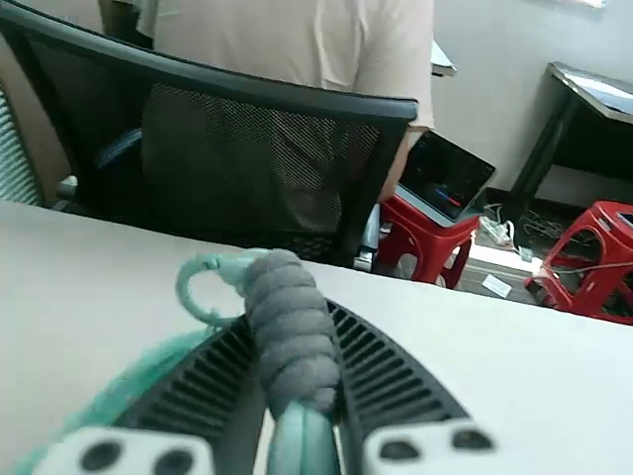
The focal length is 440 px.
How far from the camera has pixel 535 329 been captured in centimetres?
52.0

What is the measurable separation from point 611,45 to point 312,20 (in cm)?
219.2

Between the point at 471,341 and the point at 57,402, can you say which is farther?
the point at 471,341

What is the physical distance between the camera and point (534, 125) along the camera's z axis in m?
2.347

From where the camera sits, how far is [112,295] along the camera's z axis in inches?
16.48

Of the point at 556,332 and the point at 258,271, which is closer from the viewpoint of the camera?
the point at 258,271

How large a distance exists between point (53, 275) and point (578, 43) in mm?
2432

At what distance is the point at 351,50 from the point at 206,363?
0.543m

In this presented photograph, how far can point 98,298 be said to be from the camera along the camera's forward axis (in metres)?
0.413

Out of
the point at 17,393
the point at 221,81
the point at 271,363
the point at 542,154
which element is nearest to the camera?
the point at 271,363

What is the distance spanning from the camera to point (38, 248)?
0.444m

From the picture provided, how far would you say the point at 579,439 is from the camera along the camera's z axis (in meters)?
0.416

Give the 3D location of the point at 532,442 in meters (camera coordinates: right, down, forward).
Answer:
(0.183, 0.183, 0.400)

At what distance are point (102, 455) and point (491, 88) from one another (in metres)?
2.459

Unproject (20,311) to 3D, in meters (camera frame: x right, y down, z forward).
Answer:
(-0.264, 0.063, 0.384)

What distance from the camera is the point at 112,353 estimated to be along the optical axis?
14.64 inches

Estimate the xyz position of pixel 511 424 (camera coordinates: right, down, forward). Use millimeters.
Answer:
(168, 170, 410)

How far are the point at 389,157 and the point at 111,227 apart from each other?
0.328 meters

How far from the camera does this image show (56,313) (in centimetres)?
39.0

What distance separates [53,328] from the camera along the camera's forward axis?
0.378 metres

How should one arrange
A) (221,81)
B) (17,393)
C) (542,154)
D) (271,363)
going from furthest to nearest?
(542,154), (221,81), (17,393), (271,363)

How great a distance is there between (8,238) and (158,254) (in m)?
0.143

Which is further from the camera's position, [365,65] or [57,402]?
[365,65]
